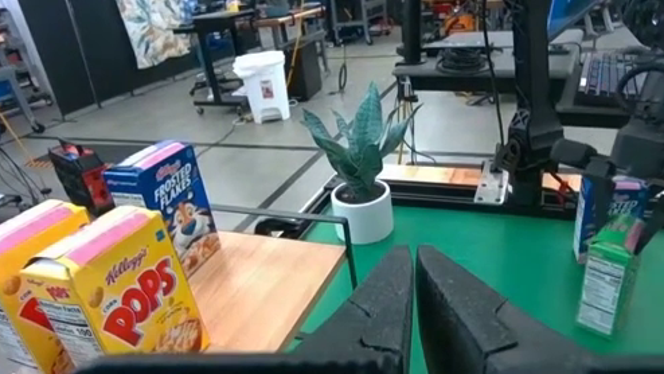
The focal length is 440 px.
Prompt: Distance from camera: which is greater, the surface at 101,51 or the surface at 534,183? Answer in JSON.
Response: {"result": "surface at 101,51"}

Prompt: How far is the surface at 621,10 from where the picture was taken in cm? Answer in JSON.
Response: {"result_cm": 43.9}

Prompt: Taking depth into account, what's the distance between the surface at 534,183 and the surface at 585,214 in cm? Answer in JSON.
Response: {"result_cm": 15.1}

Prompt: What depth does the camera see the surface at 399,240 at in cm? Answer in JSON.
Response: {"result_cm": 71.0}

